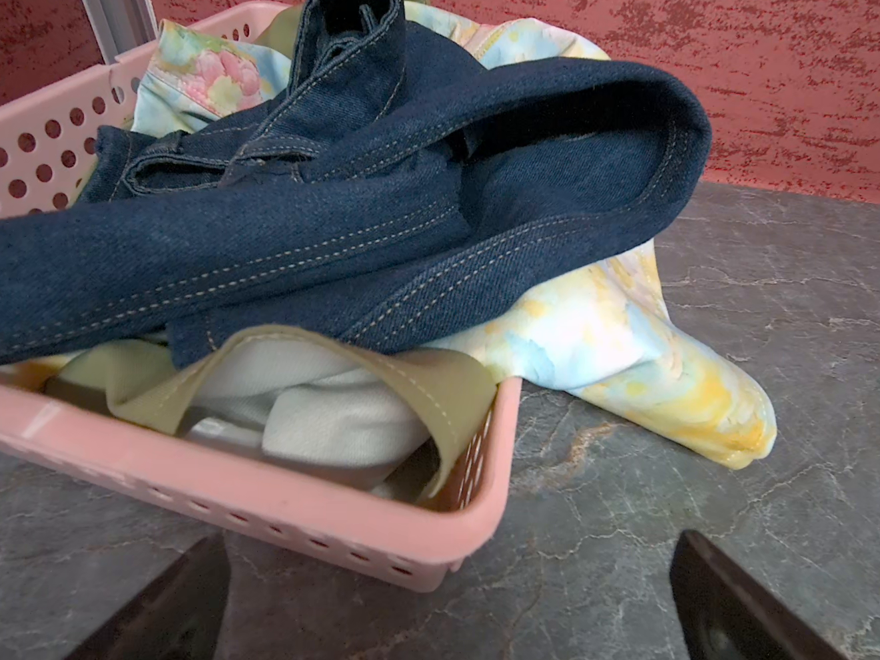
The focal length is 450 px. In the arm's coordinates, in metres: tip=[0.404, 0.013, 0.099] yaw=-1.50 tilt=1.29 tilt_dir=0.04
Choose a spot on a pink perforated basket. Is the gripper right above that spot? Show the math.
Pink perforated basket: pixel (227, 464)
Spot straight below the gripper: (441, 576)
Offset right in the image ~ -0.052 m
Offset up in the image ~ 0.020 m
Image right, in the arm's axes = (cos(yaw), sin(yaw)) = (cos(-1.50), sin(-1.50)) = (0.071, -0.997)
Image up, in the arm's axes = (-sin(yaw), cos(yaw)) = (0.997, 0.071)
Move = offset right * image right + offset up * image up = -0.052 * (0.071, -0.997) + 0.020 * (0.997, 0.071) = (0.016, 0.053) m
Goal = tip + move = (0.404, 0.013) + (0.016, 0.053) = (0.420, 0.066) m
Length of the move = sqrt(0.016**2 + 0.053**2) = 0.055 m
Lined up (within 0.02 m)? 0.055 >= 0.02, so no
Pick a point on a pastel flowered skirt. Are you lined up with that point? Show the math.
Pastel flowered skirt: pixel (611, 333)
Spot straight below the gripper: (441, 576)
Offset right in the image ~ 0.057 m
Offset up in the image ~ 0.069 m
Image right, in the arm's axes = (cos(yaw), sin(yaw)) = (cos(-1.50), sin(-1.50)) = (0.071, -0.997)
Image up, in the arm's axes = (-sin(yaw), cos(yaw)) = (0.997, 0.071)
Move = offset right * image right + offset up * image up = 0.057 * (0.071, -0.997) + 0.069 * (0.997, 0.071) = (0.073, -0.052) m
Goal = tip + move = (0.404, 0.013) + (0.073, -0.052) = (0.477, -0.039) m
Length of the move = sqrt(0.073**2 + (-0.052)**2) = 0.090 m
Lined up (within 0.02 m)? 0.090 >= 0.02, so no
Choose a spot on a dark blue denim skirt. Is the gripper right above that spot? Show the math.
Dark blue denim skirt: pixel (299, 210)
Spot straight below the gripper: (441, 576)
Offset right in the image ~ -0.049 m
Offset up in the image ~ 0.092 m
Image right, in the arm's axes = (cos(yaw), sin(yaw)) = (cos(-1.50), sin(-1.50)) = (0.071, -0.997)
Image up, in the arm's axes = (-sin(yaw), cos(yaw)) = (0.997, 0.071)
Move = offset right * image right + offset up * image up = -0.049 * (0.071, -0.997) + 0.092 * (0.997, 0.071) = (0.088, 0.055) m
Goal = tip + move = (0.404, 0.013) + (0.088, 0.055) = (0.492, 0.068) m
Length of the move = sqrt(0.088**2 + 0.055**2) = 0.104 m
Lined up (within 0.02 m)? 0.104 >= 0.02, so no
